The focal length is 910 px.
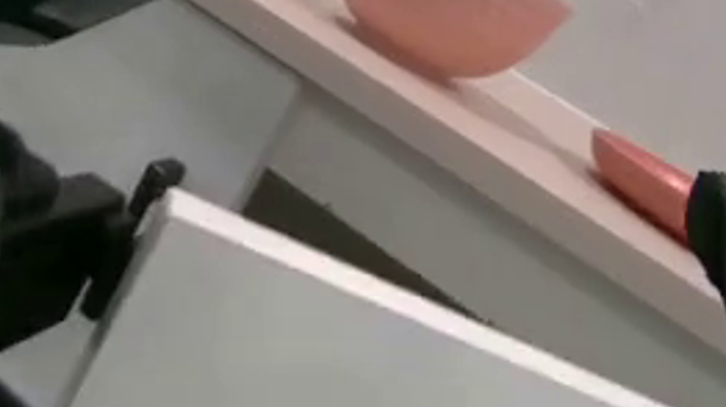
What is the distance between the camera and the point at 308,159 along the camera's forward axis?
1.504ft

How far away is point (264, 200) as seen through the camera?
0.47 meters

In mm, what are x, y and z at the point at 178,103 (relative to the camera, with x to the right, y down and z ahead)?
(-100, -54, 482)

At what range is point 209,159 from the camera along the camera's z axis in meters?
0.48

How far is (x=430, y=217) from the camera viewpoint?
43.6 centimetres

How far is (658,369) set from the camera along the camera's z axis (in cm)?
40.8

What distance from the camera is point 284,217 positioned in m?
0.47

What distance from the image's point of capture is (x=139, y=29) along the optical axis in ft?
1.59

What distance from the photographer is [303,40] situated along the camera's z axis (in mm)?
440

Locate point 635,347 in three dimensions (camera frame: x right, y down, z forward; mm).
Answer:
(118, 63, 409)

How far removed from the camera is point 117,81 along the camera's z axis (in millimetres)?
493

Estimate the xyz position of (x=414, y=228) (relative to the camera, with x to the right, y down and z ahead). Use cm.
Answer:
(2.3, 1.2, 44.2)
